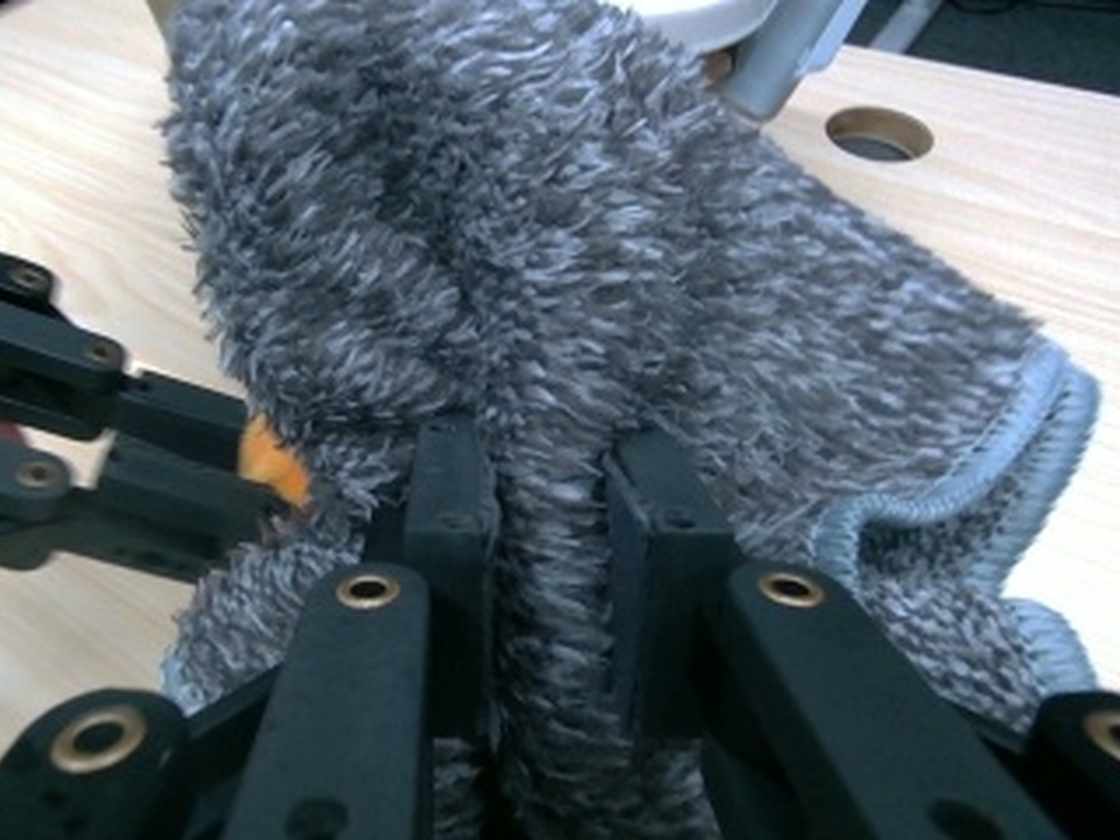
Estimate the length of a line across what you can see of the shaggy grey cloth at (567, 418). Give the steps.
Physical span ≈ 11.5 cm
Endpoints: (271, 418), (1090, 418)
Apparent span = 1090 − 271 = 819 px
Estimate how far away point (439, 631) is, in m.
0.075
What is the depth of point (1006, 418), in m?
0.106
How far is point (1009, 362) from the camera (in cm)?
11.0
